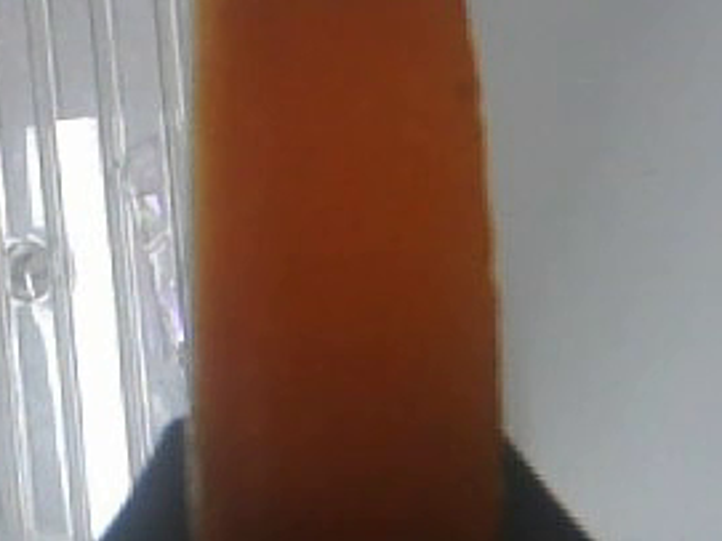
* **the point at column 238, row 534 camera depth:** 8.1 centimetres.
* **closer one (the point at column 606, row 227, the point at column 430, row 475):** The point at column 430, row 475.
* **the point at column 27, row 526 camera distance:** 23.9 centimetres.
* **straight-line distance the point at column 606, row 227 to the point at column 27, row 526:** 11.4 centimetres.
* **the point at column 568, row 81 depth estimate:** 21.8 centimetres.
* **true distance the point at column 568, row 81 to the point at column 238, row 534:** 15.1 centimetres.
